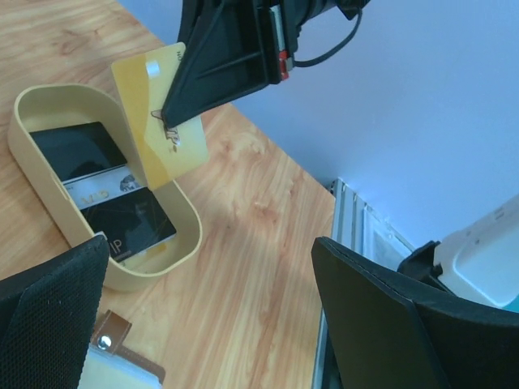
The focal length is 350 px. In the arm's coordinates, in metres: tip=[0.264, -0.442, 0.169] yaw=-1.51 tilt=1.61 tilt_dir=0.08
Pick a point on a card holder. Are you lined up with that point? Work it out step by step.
Card holder: pixel (116, 368)
Where the gripper would land if lowered straight down: (91, 347)
Gap right in the image ≈ 0.014 m
Gap up in the image ≈ -0.017 m
Image right, in the arm's axes = (cos(yaw), sin(yaw)) = (cos(-1.51), sin(-1.51)) = (0.061, -0.998)
Image up, in the arm's axes = (-sin(yaw), cos(yaw)) = (0.998, 0.061)
Move = gap right × image right + gap up × image up = 0.014 × (0.061, -0.998) + (-0.017) × (0.998, 0.061) = (-0.016, -0.015) m
Target = tip + move = (0.264, -0.442) + (-0.016, -0.015) = (0.248, -0.457) m
Distance to move = √((-0.016)² + (-0.015)²) = 0.022 m
Lined up (within 0.02 m)? 0.022 ≥ 0.02, so no
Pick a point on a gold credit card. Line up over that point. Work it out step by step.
Gold credit card: pixel (171, 147)
Where the gripper would land if lowered straight down: (91, 347)
Gap right in the image ≈ -0.007 m, after correcting for the viewing angle (in raw pixels, the point is right of the landing spot)
Gap up in the image ≈ 0.101 m
Image right, in the arm's axes = (cos(yaw), sin(yaw)) = (cos(-1.51), sin(-1.51)) = (0.061, -0.998)
Image up, in the arm's axes = (-sin(yaw), cos(yaw)) = (0.998, 0.061)
Move = gap right × image right + gap up × image up = -0.007 × (0.061, -0.998) + 0.101 × (0.998, 0.061) = (0.100, 0.013) m
Target = tip + move = (0.264, -0.442) + (0.100, 0.013) = (0.364, -0.429) m
Distance to move = √(0.100² + 0.013²) = 0.101 m
Lined up already (within 0.02 m)? 0.101 ≥ 0.02, so no
